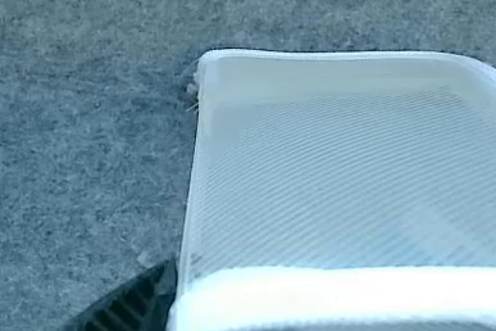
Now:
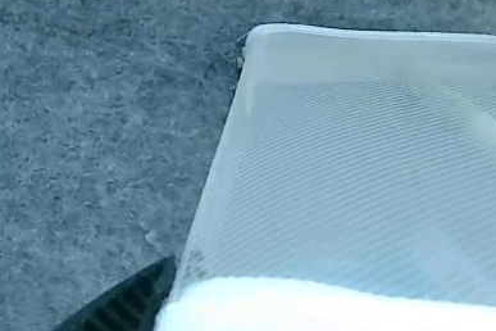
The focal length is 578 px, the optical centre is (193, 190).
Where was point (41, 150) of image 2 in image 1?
[30, 189]
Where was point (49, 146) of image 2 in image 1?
[38, 185]
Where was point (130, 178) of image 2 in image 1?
[117, 204]
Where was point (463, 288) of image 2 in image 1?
[458, 254]
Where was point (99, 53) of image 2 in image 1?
[77, 91]
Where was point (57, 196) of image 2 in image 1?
[48, 232]
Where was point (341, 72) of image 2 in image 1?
[306, 72]
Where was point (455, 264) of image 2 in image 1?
[447, 234]
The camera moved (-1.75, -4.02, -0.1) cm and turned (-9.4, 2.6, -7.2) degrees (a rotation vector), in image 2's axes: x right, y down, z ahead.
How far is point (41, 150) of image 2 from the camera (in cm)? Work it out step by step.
Match in image 1: (30, 189)
Lens distortion: small
With the camera's turn undone = (30, 189) rotated by (9.4, -2.6, 7.2) degrees = (6, 70)
Shift in y = 70 - 150 = -80 px
Pixels from centre = 70 - 190 = -120 px
Depth = (focal length · move down - pixels from centre · move ahead) / shift = (578 · (-4.02) - (-120) · (-0.1)) / (-80) = (-2323.56 - 12) / (-80) = -2335.56 / (-80) = 29.2 cm
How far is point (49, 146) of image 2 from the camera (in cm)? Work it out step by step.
Match in image 1: (38, 185)
Lens distortion: small
With the camera's turn undone = (38, 185) rotated by (9.4, -2.6, 7.2) degrees = (14, 67)
Shift in y = 67 - 146 = -79 px
Pixels from centre = 67 - 190 = -123 px
Depth = (focal length · move down - pixels from centre · move ahead) / shift = (578 · (-4.02) - (-123) · (-0.1)) / (-79) = (-2323.56 - 12.3) / (-79) = -2335.86 / (-79) = 29.6 cm
